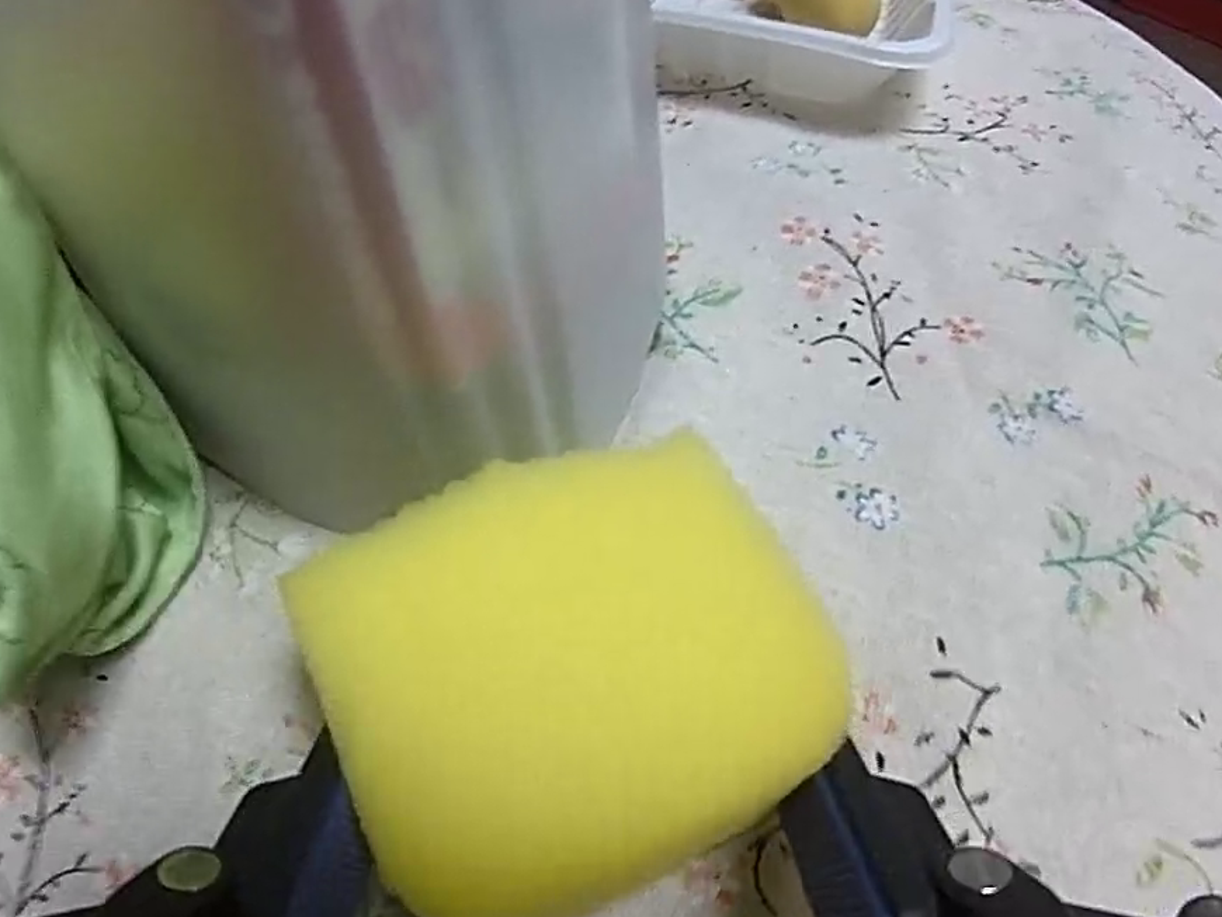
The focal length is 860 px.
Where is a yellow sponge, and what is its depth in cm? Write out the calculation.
Location: (580, 664)
Edges: (349, 782), (794, 563)
Size in pixels = √((794 - 349)² + (782 - 563)²) = 496 px
Actual size ≈ 6.3 cm
Distance from the camera = focal length · actual size / size in pixels = 860 · 6.3 / 496 = 10.9 cm
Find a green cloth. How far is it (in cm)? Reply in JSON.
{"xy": [11, 518], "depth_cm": 10.3}
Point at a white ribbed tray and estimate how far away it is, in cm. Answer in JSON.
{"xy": [714, 37], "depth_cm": 22.4}
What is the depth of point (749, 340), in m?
0.18
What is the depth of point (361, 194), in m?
0.10
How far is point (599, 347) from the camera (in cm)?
14.4
